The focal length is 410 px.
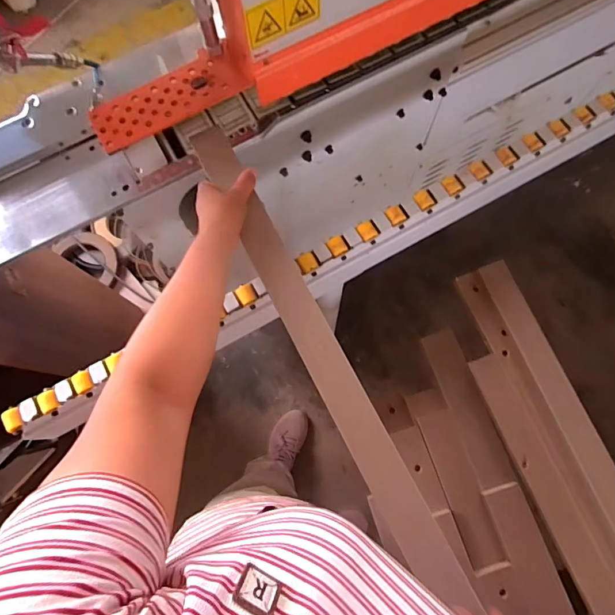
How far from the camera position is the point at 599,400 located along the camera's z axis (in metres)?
1.76

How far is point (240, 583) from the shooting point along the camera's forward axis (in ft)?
0.77

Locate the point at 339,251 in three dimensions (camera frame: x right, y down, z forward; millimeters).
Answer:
(46, -83, 606)

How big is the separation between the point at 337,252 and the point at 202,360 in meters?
0.27

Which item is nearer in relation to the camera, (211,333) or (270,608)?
(270,608)

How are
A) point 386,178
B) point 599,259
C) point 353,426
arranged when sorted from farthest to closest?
point 599,259, point 386,178, point 353,426

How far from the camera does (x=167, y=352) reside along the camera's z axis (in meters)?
0.40

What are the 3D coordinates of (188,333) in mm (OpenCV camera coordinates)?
(-123, 27, 423)

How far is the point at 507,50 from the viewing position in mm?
904

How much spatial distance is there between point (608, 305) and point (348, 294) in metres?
1.14

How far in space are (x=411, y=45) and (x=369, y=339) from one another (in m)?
1.02

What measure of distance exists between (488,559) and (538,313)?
1232mm

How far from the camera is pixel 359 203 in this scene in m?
1.14

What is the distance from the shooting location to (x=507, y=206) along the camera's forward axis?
1.67 m

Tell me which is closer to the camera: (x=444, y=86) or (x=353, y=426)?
(x=353, y=426)

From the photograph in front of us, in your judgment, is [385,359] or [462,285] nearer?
[462,285]

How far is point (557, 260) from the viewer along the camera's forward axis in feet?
5.36

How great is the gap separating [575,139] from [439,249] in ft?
3.15

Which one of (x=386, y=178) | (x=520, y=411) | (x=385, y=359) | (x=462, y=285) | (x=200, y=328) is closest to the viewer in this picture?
(x=200, y=328)

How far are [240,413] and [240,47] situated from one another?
124.7 centimetres

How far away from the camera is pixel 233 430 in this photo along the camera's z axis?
5.032 ft

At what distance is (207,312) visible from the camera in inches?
17.96

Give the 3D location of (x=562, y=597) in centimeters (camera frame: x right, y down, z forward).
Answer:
(38.9, 44.1, 63.9)
